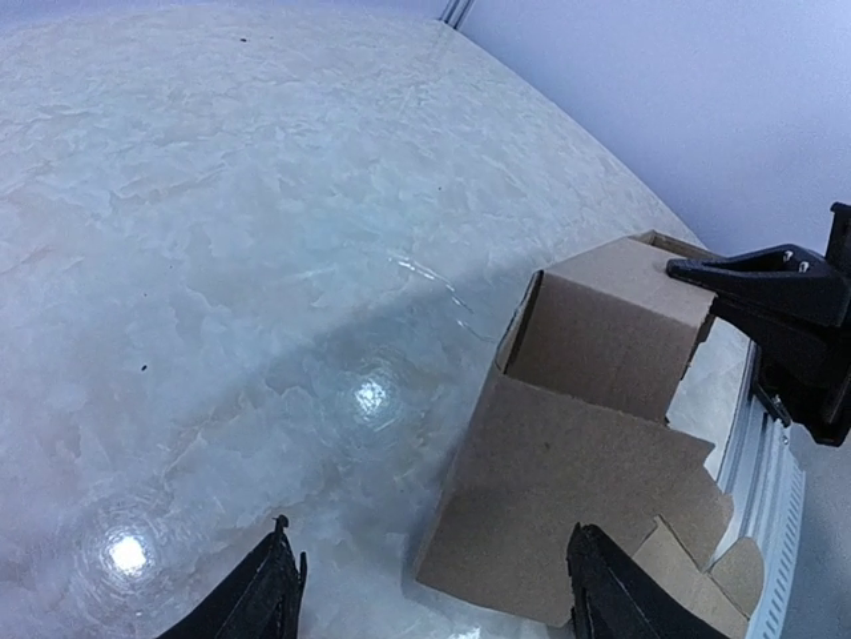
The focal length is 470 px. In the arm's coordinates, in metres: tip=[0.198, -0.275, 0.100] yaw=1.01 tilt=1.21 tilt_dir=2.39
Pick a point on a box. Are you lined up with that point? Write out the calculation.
Box: pixel (568, 445)
Spot straight below the gripper: (330, 595)
Error right in the picture ~ 0.048 m
Error up in the picture ~ 0.036 m
Picture right, in the arm's axes = (cos(yaw), sin(yaw)) = (cos(1.01), sin(1.01)) = (0.532, 0.847)
Picture up, in the arm's axes = (-sin(yaw), cos(yaw)) = (-0.847, 0.532)
Move = error right * picture right + error up * picture up = 0.048 * (0.532, 0.847) + 0.036 * (-0.847, 0.532) = (-0.005, 0.060) m
Target = tip + move = (0.198, -0.275) + (-0.005, 0.060) = (0.193, -0.215) m
Distance to move = sqrt((-0.005)**2 + 0.060**2) = 0.060 m
Lined up (within 0.02 m)? 0.060 >= 0.02, so no
